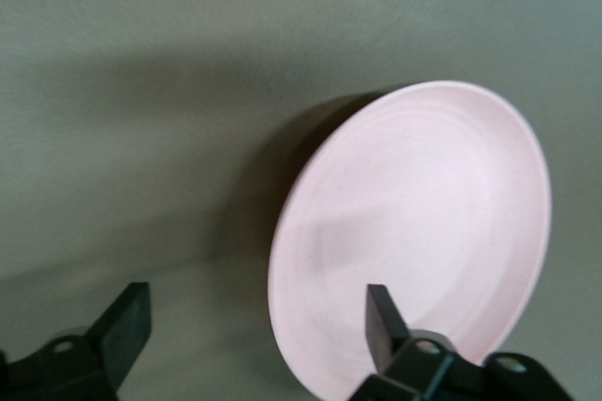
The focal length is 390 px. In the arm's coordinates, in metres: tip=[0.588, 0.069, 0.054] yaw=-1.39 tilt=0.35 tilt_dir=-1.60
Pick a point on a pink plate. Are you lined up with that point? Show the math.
Pink plate: at (422, 200)
Going straight down, the gripper lands at: (229, 259)
Gap right in the image ≈ 0.126 m
Gap up in the image ≈ 0.021 m
Image right, in the arm's axes = (cos(yaw), sin(yaw)) = (cos(-1.39), sin(-1.39)) = (0.180, -0.984)
Image up, in the arm's axes = (-sin(yaw), cos(yaw)) = (0.984, 0.180)
Move = gap right × image right + gap up × image up = 0.126 × (0.180, -0.984) + 0.021 × (0.984, 0.180) = (0.043, -0.120) m
Target = tip + move = (0.588, 0.069) + (0.043, -0.120) = (0.631, -0.051) m
Distance to move = √(0.043² + (-0.120)²) = 0.127 m
Lined up (within 0.02 m)? 0.127 ≥ 0.02, so no
